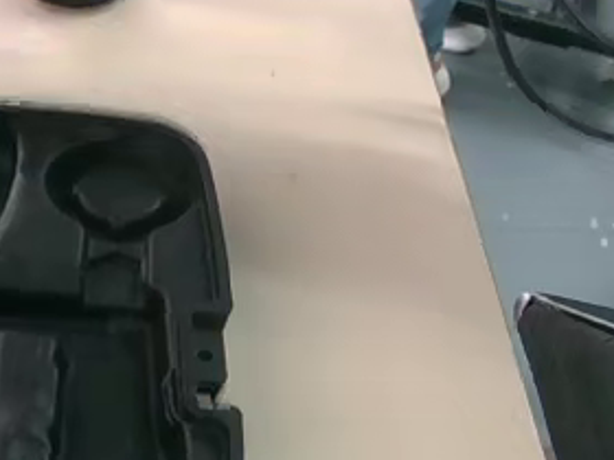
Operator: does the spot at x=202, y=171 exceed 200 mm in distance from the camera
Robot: Yes.
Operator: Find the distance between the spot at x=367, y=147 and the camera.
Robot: ~409 mm.
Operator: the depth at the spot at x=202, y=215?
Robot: ~312 mm.
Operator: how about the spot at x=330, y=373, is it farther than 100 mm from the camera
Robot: Yes.
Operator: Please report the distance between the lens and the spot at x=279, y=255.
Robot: ~344 mm.
